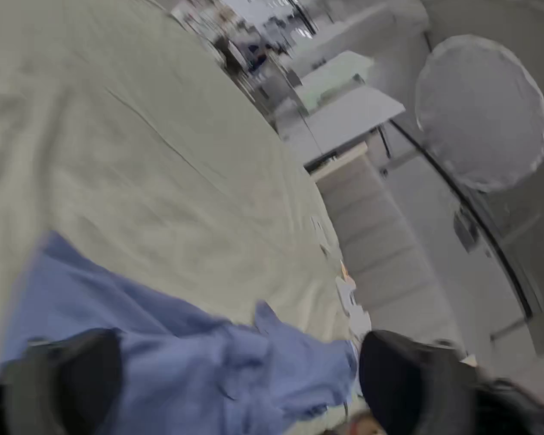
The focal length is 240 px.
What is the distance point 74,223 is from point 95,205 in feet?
0.095

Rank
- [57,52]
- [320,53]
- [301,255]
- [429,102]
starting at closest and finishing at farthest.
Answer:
[57,52]
[301,255]
[429,102]
[320,53]

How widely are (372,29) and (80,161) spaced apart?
22.784 feet

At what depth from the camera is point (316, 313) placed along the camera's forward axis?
539mm

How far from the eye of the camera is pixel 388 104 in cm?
288.9

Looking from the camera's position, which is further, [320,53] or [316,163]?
[320,53]

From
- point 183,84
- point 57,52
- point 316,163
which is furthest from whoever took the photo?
point 316,163

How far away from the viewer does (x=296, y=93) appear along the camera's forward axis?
365.6 centimetres

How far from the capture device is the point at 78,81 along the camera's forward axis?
0.633 feet

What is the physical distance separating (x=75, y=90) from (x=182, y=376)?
0.310 metres

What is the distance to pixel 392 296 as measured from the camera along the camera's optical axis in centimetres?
86.4

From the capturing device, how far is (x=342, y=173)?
4.371ft

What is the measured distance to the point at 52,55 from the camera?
0.161 metres

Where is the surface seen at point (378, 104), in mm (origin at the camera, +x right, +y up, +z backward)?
(1531, 1563, -3032)

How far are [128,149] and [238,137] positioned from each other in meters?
0.419

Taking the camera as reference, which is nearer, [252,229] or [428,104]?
[252,229]

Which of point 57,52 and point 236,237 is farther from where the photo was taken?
point 236,237

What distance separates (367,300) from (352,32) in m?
6.273

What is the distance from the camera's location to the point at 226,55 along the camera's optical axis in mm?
3259

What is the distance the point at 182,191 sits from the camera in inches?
11.73

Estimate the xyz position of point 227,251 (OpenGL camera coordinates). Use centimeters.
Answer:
(-6.1, -4.7, -33.1)

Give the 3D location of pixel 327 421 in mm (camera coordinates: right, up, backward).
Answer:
(117, -380, -349)
